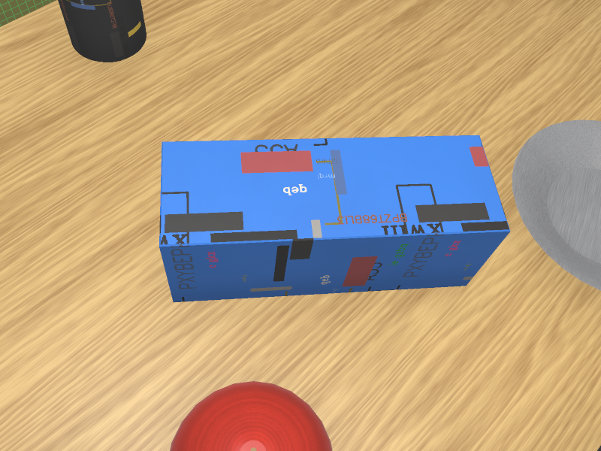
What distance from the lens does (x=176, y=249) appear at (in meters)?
0.310

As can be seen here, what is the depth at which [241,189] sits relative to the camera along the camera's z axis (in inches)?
12.93

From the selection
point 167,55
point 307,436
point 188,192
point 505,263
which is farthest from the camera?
point 167,55

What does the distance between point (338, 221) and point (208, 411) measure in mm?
122

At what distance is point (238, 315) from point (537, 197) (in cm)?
23.8

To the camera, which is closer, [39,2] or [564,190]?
[564,190]

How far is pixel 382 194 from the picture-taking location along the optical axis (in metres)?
0.336

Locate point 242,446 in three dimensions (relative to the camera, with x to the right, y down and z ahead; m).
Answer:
(-0.026, 0.099, 0.259)

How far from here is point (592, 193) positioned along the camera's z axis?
44.3cm

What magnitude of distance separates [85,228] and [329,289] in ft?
0.562

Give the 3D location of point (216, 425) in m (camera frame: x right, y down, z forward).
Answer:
(-0.039, 0.093, 0.267)

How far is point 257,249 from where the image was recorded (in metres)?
0.320

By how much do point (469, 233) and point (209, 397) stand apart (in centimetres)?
16.9

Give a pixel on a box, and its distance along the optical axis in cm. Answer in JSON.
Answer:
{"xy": [325, 215], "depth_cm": 32.5}

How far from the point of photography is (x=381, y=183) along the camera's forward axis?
33.9 centimetres

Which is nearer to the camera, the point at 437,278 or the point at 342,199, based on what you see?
the point at 342,199

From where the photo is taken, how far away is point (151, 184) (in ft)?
1.365

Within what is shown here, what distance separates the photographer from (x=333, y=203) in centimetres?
32.9
